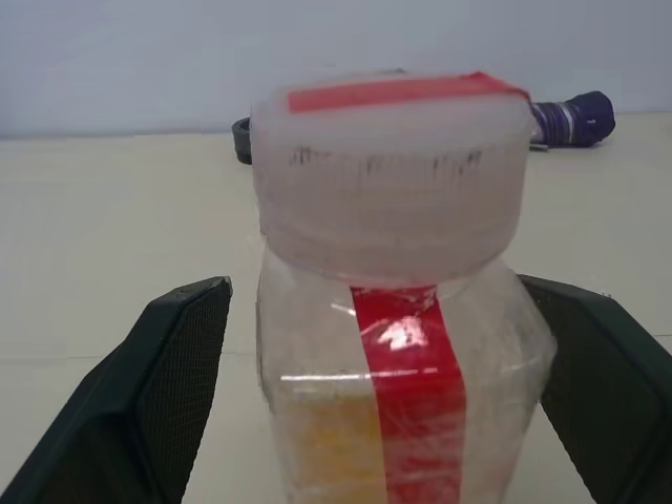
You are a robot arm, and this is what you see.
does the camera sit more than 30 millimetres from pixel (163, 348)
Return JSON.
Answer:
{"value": true}
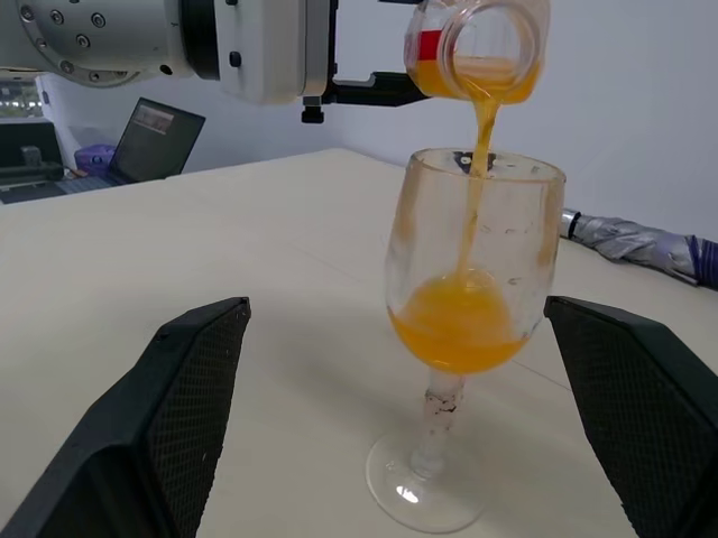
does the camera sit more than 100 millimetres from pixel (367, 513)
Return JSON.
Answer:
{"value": true}
